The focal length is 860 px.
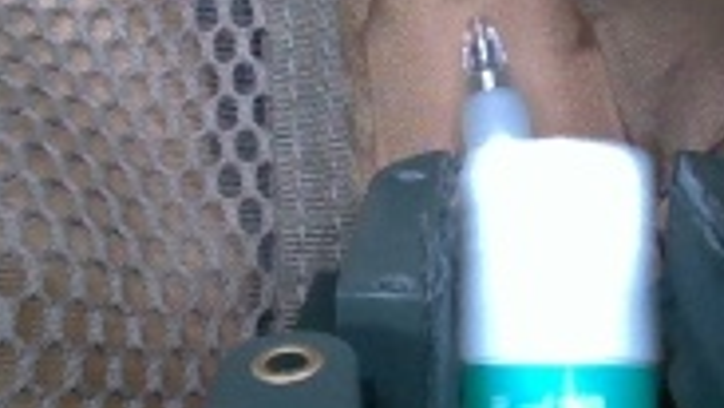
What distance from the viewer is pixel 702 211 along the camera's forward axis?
8.7 centimetres

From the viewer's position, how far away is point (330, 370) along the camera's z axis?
70 millimetres

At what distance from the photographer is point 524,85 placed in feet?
0.486

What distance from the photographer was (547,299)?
0.093m

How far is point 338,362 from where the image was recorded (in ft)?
0.234

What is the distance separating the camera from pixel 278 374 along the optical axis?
2.85 inches

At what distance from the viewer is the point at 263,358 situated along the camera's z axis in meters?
0.073

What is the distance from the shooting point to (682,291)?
3.53 inches
